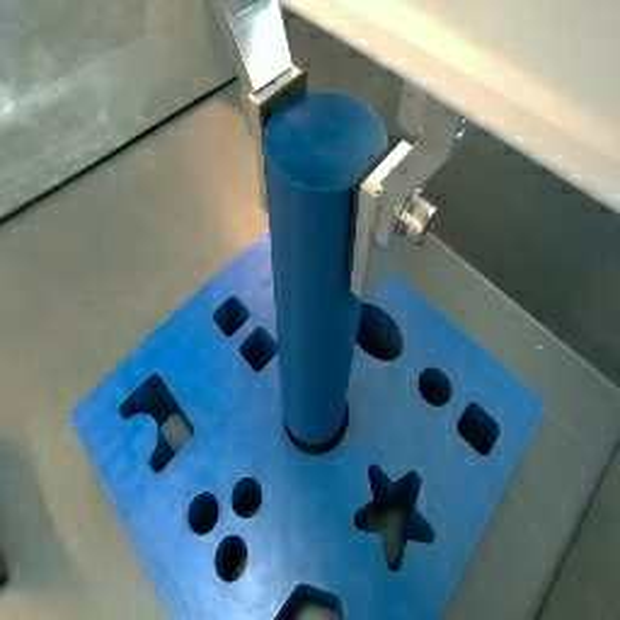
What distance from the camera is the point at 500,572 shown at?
0.832 ft

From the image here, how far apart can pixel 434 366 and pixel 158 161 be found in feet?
1.258

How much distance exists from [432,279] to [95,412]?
30.2 centimetres

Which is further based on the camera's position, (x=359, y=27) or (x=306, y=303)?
(x=306, y=303)

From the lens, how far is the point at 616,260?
28.7cm

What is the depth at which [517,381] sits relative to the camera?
0.856 ft

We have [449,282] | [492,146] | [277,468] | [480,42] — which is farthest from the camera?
[449,282]

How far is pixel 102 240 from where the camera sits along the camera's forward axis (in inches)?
16.22

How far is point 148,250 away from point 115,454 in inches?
7.96

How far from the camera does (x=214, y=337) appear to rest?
0.285 metres

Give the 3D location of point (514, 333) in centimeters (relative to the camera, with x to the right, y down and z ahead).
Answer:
(19.2, 1.6, 34.0)

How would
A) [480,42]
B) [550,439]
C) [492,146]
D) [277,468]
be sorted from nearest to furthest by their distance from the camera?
[480,42] < [277,468] < [550,439] < [492,146]

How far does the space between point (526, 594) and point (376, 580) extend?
0.117 metres

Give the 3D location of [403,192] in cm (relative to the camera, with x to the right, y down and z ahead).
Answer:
(2.8, -2.5, 10.7)

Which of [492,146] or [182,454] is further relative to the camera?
[492,146]

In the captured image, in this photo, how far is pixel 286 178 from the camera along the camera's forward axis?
11.2 cm

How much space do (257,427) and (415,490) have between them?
0.105 meters

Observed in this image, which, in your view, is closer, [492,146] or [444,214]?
[492,146]

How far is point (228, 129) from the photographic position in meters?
0.500

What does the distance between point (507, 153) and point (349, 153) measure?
270 millimetres

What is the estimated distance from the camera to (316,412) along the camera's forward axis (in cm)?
19.2

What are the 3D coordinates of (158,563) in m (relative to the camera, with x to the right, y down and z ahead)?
(-0.083, 0.109, 0.215)

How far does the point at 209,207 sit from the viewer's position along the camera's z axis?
17.00 inches
